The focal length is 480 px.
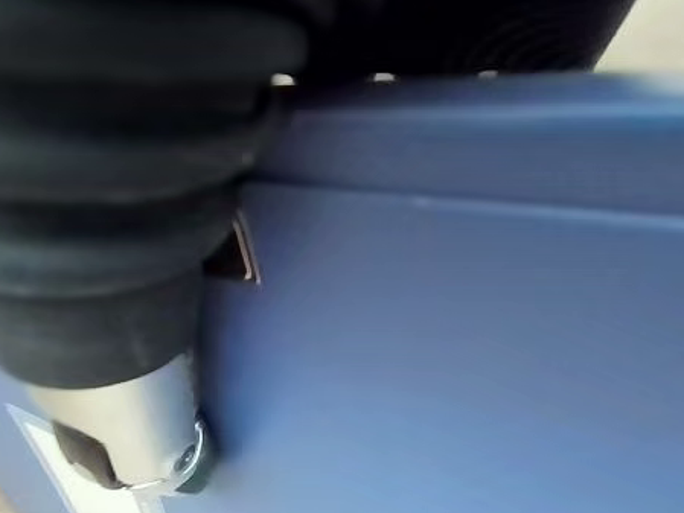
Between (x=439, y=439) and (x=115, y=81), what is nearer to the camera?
(x=115, y=81)

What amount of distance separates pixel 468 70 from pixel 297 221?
0.033m

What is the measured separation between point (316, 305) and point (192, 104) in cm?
3.4

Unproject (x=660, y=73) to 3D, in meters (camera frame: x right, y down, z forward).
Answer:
(0.030, -0.017, 0.050)

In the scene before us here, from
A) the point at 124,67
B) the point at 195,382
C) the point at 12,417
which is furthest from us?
the point at 12,417

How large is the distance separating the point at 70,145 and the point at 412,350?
0.049 metres

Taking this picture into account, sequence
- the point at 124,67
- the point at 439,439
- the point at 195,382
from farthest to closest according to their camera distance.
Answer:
the point at 195,382
the point at 439,439
the point at 124,67

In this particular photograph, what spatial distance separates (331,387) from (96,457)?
49mm

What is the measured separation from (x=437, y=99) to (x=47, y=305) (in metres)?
0.057

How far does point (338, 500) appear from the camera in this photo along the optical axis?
0.089m

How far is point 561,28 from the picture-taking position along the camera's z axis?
0.242 feet

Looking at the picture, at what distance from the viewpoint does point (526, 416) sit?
62mm

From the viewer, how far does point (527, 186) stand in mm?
54

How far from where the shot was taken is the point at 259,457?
0.098 m

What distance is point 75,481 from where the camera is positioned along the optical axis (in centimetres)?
16.0

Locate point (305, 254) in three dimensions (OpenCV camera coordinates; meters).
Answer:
(-0.006, 0.000, 0.072)

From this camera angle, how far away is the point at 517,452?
65 millimetres

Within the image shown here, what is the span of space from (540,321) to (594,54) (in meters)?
0.046

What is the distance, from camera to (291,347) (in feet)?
0.265

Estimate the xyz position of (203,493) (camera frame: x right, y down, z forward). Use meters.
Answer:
(-0.036, 0.062, 0.118)

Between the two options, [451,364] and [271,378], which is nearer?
[451,364]

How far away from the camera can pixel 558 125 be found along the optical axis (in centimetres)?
5.1
